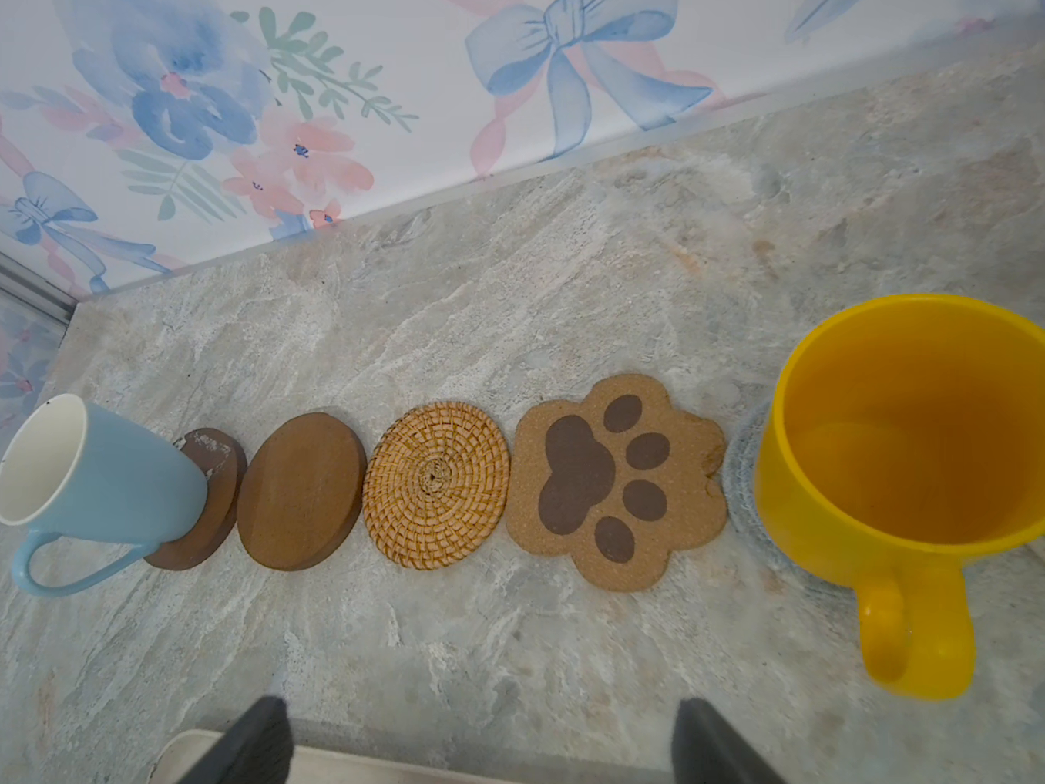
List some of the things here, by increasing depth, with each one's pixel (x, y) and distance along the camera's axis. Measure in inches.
1. round patterned coaster: [738, 469]; 10.6 in
2. paw-shaped cork coaster: [618, 480]; 11.4 in
3. round patterned coaster: [436, 484]; 13.3 in
4. round brown wooden coaster: [300, 499]; 14.6 in
5. round brown wooden coaster: [223, 460]; 16.3 in

